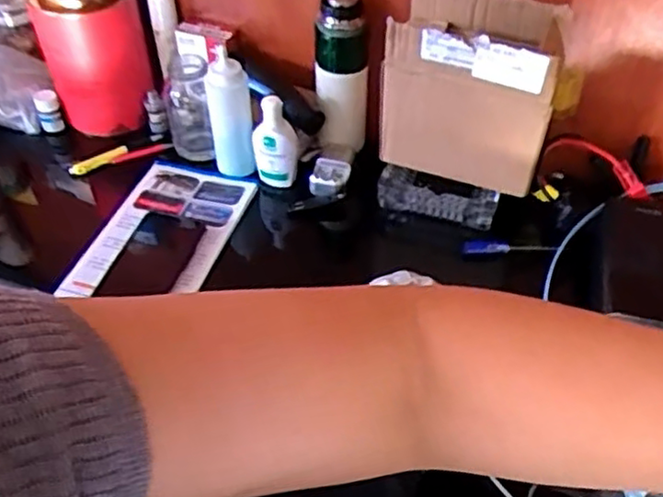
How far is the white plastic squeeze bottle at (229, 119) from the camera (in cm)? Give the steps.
Endpoints: (220, 46), (240, 178)
Physical span ≈ 17.5 cm
Span in pixels = √((240 − 220)² + (178 − 46)²) = 134 px
Focal length ≈ 680 px
Depth = focal length × physical span / span in pixels = 680 × 17.5 / 134 = 88.8 cm
